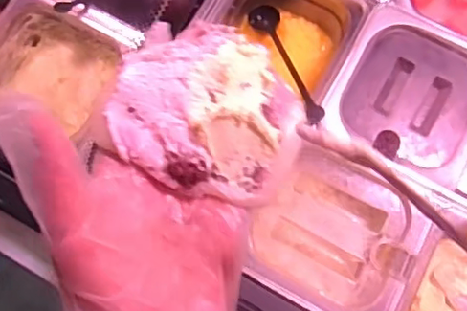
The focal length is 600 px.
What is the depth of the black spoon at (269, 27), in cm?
69.3
